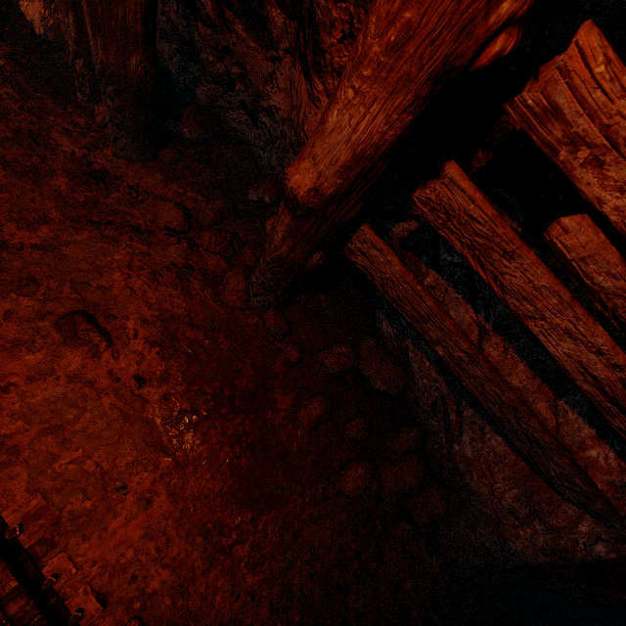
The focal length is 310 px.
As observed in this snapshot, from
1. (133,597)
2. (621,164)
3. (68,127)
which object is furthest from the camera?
(68,127)

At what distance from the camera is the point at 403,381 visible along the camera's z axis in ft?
8.15

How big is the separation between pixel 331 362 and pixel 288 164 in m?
1.65

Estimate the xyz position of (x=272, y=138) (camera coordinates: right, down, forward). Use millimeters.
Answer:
(-351, -1510, 2707)

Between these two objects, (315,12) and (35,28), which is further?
(35,28)

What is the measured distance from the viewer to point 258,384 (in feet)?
7.09

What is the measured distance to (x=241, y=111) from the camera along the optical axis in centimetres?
277

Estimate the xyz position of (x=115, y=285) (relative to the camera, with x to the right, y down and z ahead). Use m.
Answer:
(-1.26, -0.18, 2.00)

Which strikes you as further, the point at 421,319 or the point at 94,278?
the point at 94,278

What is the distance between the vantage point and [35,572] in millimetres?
1390

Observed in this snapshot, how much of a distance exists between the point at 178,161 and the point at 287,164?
930 mm

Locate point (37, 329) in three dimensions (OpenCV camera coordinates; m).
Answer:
(-1.55, 0.09, 1.76)

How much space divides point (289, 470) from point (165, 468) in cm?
77

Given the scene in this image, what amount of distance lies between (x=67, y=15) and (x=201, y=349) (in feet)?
7.42

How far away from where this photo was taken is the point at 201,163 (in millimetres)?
2732

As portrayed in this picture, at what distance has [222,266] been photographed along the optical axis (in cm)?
246

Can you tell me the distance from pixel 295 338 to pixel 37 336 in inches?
62.3

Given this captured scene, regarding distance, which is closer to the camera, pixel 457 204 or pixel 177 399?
pixel 457 204

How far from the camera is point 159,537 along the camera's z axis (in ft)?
5.32

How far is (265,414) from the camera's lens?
2.12 meters

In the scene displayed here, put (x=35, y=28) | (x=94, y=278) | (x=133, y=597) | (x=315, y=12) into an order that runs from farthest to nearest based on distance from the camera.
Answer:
(x=35, y=28) → (x=94, y=278) → (x=315, y=12) → (x=133, y=597)

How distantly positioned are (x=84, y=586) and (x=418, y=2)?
2.51m

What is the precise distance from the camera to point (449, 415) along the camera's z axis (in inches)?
95.3
